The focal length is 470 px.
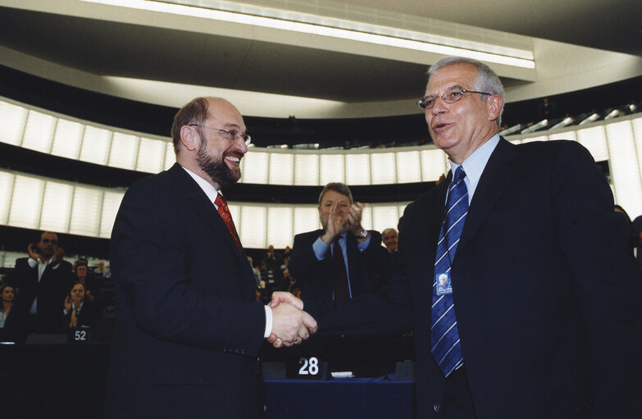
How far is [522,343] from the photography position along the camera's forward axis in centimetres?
129

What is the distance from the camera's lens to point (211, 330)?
5.03 feet

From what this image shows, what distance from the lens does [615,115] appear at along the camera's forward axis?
1280cm

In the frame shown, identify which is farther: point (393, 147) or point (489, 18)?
point (393, 147)

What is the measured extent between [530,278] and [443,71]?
2.95 ft

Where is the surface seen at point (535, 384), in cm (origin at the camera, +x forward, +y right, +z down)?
(126, 57, 47)

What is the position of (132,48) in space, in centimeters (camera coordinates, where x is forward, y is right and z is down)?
(1298, -518, -441)

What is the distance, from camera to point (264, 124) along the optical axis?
16000mm

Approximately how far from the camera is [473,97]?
179 cm

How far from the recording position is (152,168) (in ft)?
47.1

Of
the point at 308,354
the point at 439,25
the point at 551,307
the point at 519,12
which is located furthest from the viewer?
the point at 439,25

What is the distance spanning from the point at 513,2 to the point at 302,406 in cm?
1158

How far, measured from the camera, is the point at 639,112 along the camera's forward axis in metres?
12.3

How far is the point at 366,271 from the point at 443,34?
11932mm

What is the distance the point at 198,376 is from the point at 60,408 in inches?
73.8

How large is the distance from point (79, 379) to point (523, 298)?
9.03 feet

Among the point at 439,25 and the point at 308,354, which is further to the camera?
the point at 439,25

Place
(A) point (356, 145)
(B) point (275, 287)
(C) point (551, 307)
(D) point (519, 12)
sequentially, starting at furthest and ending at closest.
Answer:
1. (A) point (356, 145)
2. (D) point (519, 12)
3. (B) point (275, 287)
4. (C) point (551, 307)

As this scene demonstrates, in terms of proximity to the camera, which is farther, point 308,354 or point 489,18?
point 489,18

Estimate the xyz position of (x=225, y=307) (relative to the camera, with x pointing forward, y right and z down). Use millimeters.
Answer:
(1589, -320, 328)

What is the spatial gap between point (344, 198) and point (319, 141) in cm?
1282

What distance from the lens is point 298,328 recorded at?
188 cm

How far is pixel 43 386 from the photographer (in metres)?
2.91
